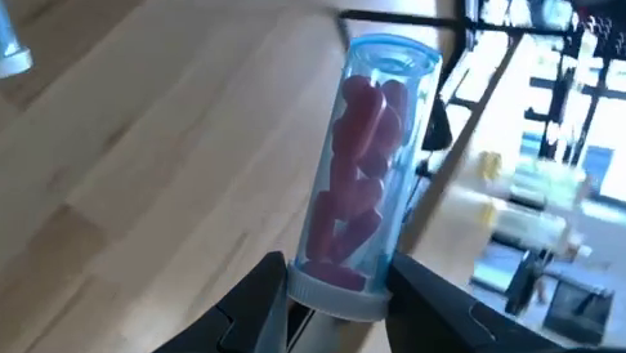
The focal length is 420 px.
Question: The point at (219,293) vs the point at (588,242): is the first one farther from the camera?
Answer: No.

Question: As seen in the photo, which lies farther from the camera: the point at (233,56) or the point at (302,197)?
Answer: The point at (302,197).

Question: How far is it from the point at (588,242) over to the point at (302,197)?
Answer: 403.7 centimeters.

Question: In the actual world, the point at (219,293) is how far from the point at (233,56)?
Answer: 18.3 centimeters.

